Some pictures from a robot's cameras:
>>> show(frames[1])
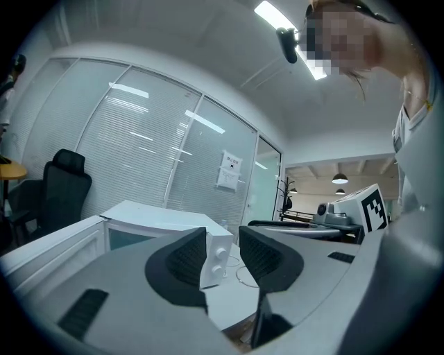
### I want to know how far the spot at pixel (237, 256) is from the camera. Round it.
approx. 59 cm

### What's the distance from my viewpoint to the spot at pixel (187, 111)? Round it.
approx. 107 cm

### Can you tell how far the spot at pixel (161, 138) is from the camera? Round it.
approx. 93 cm

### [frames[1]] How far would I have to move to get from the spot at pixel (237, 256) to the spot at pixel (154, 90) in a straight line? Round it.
approx. 176 cm

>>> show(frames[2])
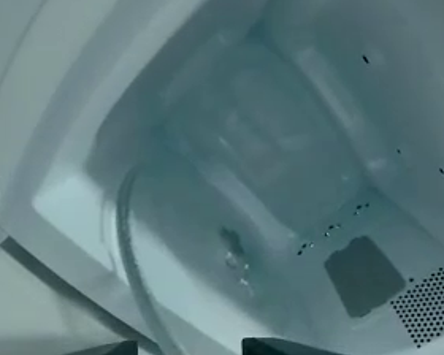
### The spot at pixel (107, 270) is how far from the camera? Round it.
approx. 10 cm

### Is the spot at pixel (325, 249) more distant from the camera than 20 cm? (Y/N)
Y

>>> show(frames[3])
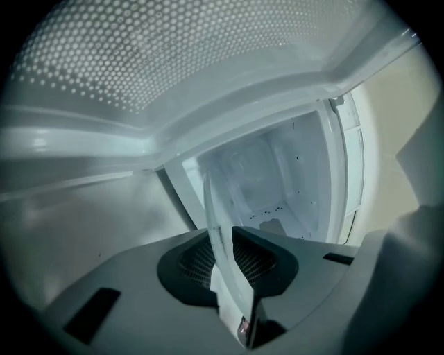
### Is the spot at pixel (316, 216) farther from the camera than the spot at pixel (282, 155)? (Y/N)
N

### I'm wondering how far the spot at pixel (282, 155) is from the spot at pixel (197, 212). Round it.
approx. 30 cm

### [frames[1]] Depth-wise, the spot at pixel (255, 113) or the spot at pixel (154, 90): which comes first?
the spot at pixel (154, 90)

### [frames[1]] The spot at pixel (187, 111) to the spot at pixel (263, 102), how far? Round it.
approx. 170 cm

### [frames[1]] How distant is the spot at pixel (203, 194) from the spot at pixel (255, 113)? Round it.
approx. 168 cm

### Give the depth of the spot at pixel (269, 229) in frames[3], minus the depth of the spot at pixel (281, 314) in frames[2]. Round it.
9 cm

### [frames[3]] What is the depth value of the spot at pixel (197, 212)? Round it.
approx. 14 cm

